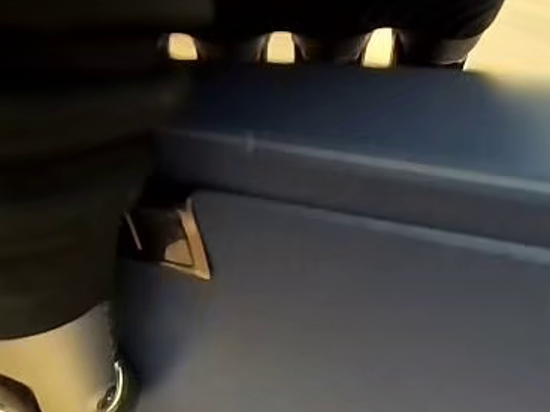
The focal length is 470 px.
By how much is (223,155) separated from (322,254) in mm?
22

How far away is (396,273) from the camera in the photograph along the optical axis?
7.4 cm

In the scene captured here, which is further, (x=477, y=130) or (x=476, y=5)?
(x=476, y=5)

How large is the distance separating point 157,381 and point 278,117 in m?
0.058

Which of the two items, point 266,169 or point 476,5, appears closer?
point 266,169

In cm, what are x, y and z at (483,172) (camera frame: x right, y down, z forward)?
(2.8, -0.4, 7.0)

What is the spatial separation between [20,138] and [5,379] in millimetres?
49

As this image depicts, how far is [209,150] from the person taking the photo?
0.075m

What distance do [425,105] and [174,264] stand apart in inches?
1.90

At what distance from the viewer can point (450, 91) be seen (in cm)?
8.3

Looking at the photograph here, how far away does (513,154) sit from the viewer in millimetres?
72

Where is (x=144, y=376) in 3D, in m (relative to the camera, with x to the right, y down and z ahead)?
(-0.027, 0.036, 0.092)

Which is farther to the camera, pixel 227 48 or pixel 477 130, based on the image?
pixel 227 48

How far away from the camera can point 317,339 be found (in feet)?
0.261

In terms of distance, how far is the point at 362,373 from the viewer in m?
0.079

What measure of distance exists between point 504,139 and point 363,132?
0.020 meters

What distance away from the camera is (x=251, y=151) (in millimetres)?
74

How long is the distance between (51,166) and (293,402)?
58 mm

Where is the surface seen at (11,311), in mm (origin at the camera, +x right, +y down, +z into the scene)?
(-40, 16, 66)

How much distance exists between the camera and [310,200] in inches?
3.01

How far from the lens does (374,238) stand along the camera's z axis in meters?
0.075
